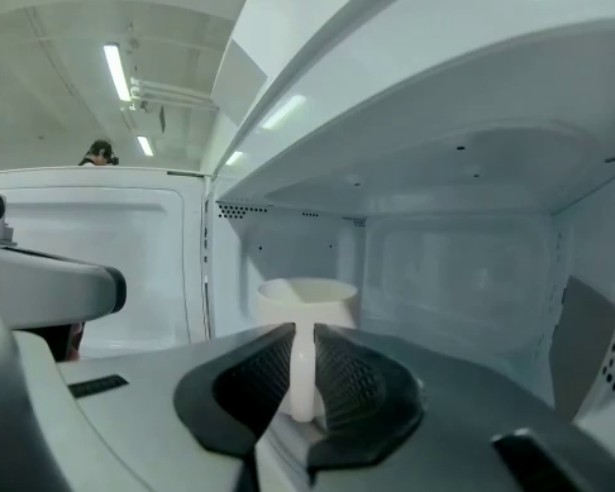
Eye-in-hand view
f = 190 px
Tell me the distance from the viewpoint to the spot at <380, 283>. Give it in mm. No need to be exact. roughly 339 mm
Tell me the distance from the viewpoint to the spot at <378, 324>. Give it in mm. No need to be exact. roughly 341 mm
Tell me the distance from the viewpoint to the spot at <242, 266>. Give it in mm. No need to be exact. roughly 224 mm
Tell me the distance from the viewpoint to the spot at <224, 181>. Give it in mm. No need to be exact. roughly 153 mm
